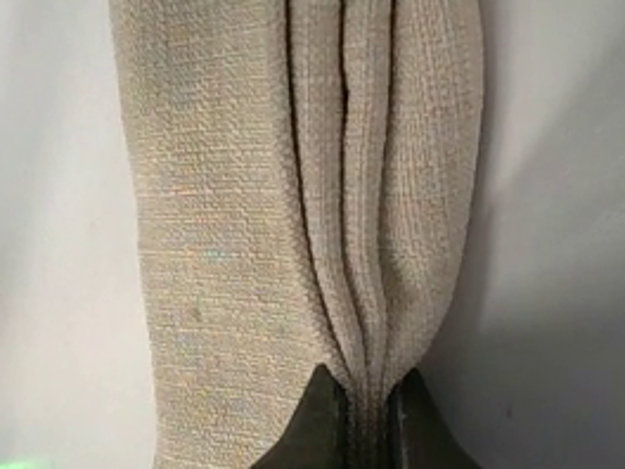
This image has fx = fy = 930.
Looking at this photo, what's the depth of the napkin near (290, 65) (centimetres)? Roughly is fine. approximately 15 cm
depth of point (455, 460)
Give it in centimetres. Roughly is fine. approximately 10 cm
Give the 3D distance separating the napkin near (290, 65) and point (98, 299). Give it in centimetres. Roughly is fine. approximately 11 cm
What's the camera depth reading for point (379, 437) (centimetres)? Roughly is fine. approximately 11 cm
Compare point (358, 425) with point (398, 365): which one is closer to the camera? point (358, 425)
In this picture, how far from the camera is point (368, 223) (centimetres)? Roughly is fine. approximately 14 cm
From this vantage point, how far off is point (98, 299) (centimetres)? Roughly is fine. approximately 24 cm
